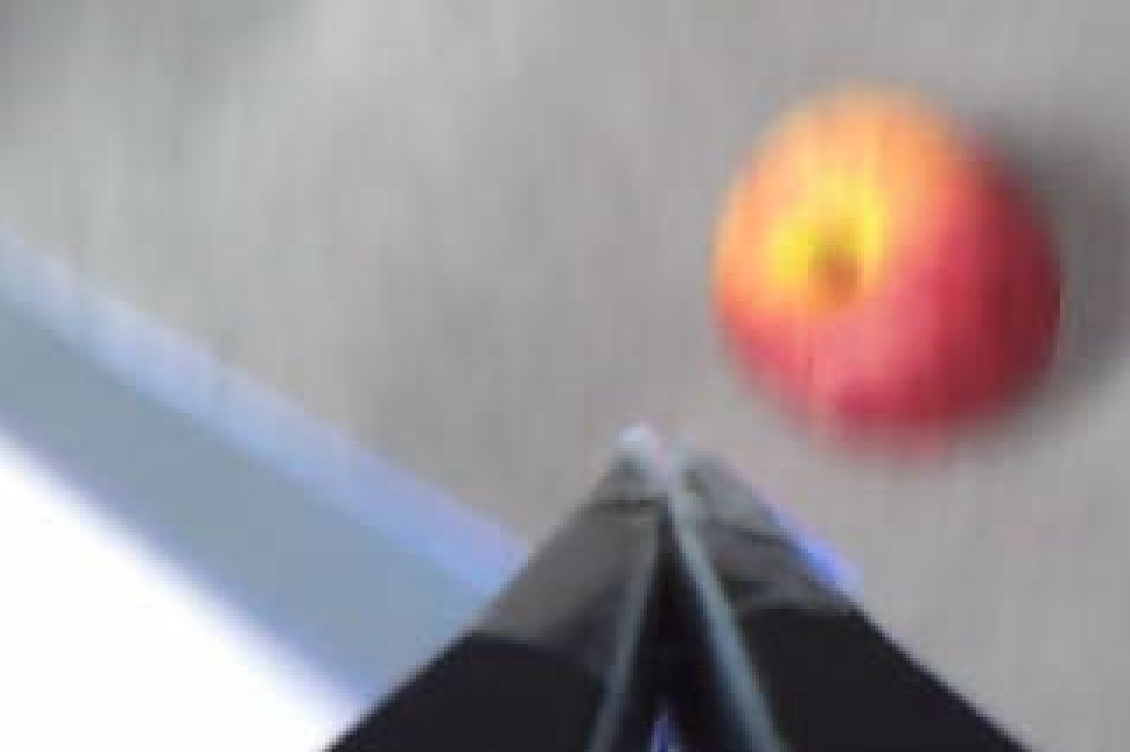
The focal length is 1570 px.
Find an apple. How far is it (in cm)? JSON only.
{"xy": [886, 278], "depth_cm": 31.2}
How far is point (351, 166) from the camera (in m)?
0.468
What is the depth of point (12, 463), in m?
0.485
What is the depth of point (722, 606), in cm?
10.1
